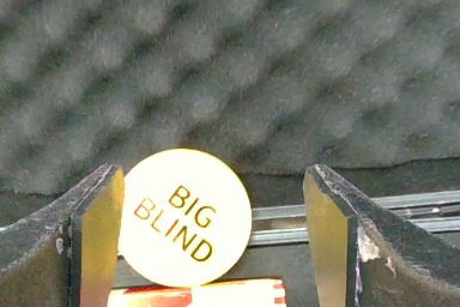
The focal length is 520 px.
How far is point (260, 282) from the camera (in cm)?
18.5
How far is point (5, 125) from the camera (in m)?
0.197
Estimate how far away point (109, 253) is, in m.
0.129
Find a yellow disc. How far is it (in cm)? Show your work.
Location: (186, 220)
Edge pixels: (181, 285), (192, 150)
Span in pixels = √((192 - 181)² + (285 - 150)²) = 135 px
Real span ≈ 4.9 cm
Depth = focal length × real span / span in pixels = 520 × 4.9 / 135 = 18.9 cm
